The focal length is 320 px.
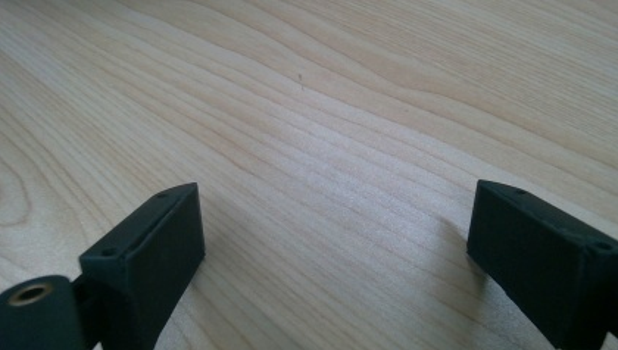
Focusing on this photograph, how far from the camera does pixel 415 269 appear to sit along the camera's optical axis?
99 millimetres

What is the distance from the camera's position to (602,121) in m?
0.125

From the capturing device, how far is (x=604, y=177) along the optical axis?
11.3 centimetres

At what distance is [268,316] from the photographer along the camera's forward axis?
0.307ft

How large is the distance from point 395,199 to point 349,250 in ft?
0.080

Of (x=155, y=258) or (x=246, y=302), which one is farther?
(x=246, y=302)

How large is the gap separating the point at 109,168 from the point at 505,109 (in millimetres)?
154

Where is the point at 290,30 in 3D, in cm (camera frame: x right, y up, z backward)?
(-0.9, 6.8, -15.1)

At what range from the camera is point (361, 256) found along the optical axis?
0.333 ft

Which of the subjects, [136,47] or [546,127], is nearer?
[546,127]

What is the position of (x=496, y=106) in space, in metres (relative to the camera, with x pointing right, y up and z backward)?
(0.076, 0.028, -0.129)

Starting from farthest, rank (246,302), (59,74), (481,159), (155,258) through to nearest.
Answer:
1. (59,74)
2. (481,159)
3. (246,302)
4. (155,258)

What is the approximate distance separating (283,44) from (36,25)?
0.120 m

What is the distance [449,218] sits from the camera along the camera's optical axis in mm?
107

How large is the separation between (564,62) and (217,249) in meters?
0.165

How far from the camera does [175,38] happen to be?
149 mm

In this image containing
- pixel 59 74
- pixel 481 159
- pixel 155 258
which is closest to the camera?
pixel 155 258

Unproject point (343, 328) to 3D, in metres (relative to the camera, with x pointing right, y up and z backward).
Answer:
(0.010, -0.044, -0.092)

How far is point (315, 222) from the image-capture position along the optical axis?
107 mm

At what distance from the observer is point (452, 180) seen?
11.3 cm

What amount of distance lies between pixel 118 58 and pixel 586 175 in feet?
0.638

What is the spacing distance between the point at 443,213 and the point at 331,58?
3.22 inches

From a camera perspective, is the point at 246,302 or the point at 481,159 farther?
the point at 481,159
